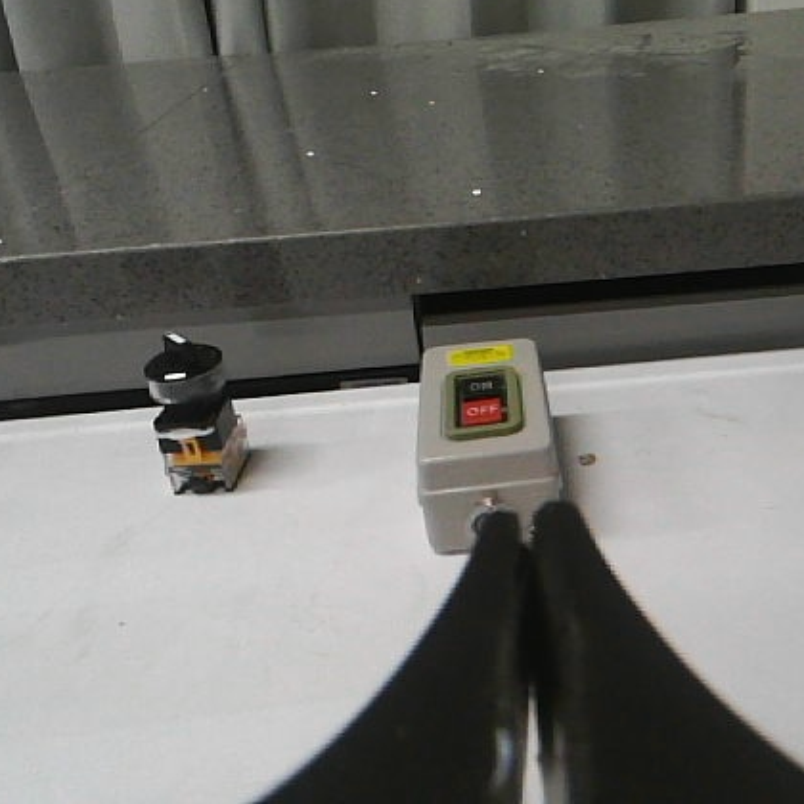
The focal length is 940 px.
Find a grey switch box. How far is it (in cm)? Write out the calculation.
Location: (487, 454)
Edge pixels: (417, 454), (552, 433)
Apparent size = √((552 − 417)² + (454 − 433)²) = 137 px
Real size ≈ 5.6 cm
Distance from the camera = focal length × real size ÷ apparent size = 940 × 5.6 ÷ 137 = 38.4 cm
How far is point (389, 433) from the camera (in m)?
0.49
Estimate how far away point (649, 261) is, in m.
0.51
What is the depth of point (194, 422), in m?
0.43
